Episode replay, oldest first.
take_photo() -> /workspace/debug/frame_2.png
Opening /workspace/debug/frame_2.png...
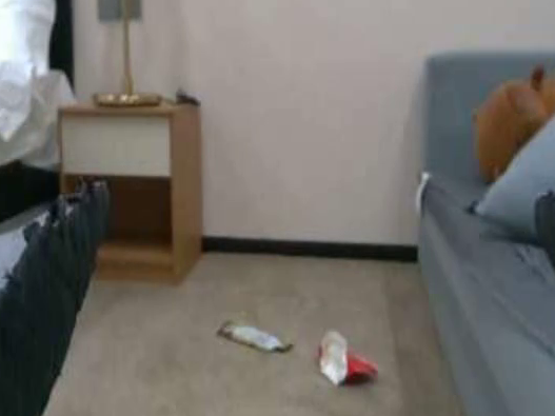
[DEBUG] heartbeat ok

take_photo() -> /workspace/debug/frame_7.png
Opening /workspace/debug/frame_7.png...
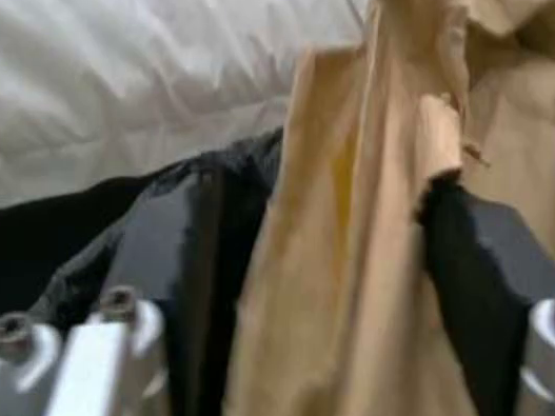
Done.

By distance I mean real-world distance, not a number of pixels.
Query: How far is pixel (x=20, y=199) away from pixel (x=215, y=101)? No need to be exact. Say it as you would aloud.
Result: Twenty-five centimetres.
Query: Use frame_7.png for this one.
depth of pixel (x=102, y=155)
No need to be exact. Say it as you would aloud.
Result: Fifty-seven centimetres.
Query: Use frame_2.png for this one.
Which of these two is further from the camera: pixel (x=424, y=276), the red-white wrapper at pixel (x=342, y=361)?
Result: Pixel (x=424, y=276).
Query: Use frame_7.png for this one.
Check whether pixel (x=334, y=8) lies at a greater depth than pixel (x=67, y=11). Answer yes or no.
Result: Yes.
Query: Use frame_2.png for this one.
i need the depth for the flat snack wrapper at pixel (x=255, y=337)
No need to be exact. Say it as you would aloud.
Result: One hundred thirty-five centimetres.
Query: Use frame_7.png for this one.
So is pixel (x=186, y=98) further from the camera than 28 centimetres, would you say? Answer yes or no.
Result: Yes.
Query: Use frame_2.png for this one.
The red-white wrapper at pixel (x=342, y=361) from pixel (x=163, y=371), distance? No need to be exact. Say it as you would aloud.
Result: Forty-three centimetres.
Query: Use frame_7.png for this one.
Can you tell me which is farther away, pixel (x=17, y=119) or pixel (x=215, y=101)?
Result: Pixel (x=215, y=101).
